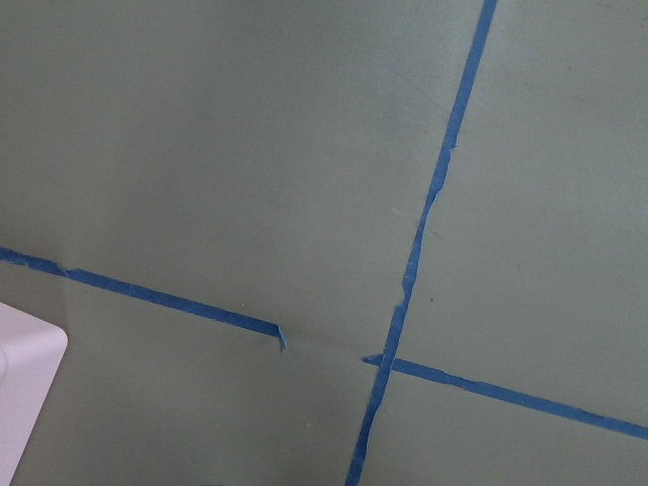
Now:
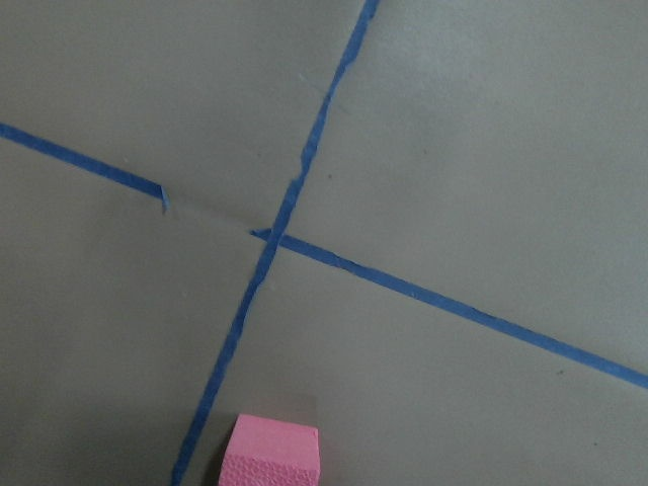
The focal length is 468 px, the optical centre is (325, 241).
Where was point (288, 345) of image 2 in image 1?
[409, 464]
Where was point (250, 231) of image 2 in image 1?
[363, 358]
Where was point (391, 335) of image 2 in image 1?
[506, 444]
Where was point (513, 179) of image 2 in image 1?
[605, 282]
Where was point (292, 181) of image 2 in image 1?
[396, 308]
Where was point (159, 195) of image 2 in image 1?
[276, 334]
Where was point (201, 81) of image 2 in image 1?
[304, 225]
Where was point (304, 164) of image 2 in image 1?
[406, 290]
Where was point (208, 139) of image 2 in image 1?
[315, 277]
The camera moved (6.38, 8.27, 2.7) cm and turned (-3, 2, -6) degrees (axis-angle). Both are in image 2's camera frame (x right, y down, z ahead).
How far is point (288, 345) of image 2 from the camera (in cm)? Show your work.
Match in image 1: (409, 464)
Lens distortion: small
Corrected for the turn = (409, 464) rotated by (3, -2, 6) degrees = (369, 440)
Shift in y = 440 − 345 = 95 px
Pixels from centre = 440 − 241 = 199 px
Depth = (focal length × move down − pixels from centre × move ahead) / shift = (468 × 8.27 − 199 × 2.7) / 95 = (3870.36 − 537.3) / 95 = 3333.06 / 95 = 35.1 cm
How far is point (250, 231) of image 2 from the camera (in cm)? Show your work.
Match in image 1: (363, 358)
Lens distortion: small
Corrected for the turn = (363, 358) rotated by (3, -2, 6) degrees = (335, 335)
Shift in y = 335 − 231 = 104 px
Pixels from centre = 335 − 241 = 94 px
Depth = (focal length × move down − pixels from centre × move ahead) / shift = (468 × 8.27 − 94 × 2.7) / 104 = (3870.36 − 253.8) / 104 = 3616.56 / 104 = 34.8 cm
